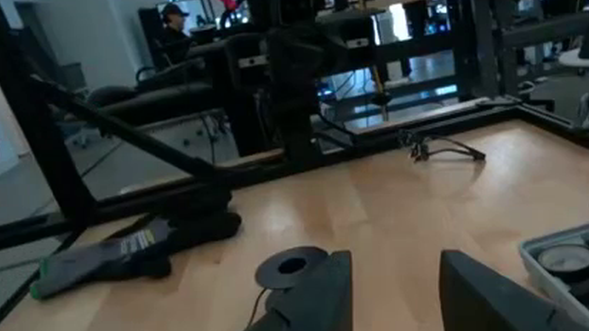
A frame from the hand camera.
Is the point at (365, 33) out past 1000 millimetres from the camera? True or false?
false
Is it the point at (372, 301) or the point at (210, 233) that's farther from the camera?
the point at (210, 233)
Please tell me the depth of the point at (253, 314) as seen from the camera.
approx. 417 millimetres
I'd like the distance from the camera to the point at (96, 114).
approx. 725 millimetres
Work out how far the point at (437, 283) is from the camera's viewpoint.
approx. 383 millimetres
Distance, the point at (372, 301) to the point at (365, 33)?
approx. 355 millimetres
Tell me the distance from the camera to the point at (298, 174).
approx. 738 millimetres
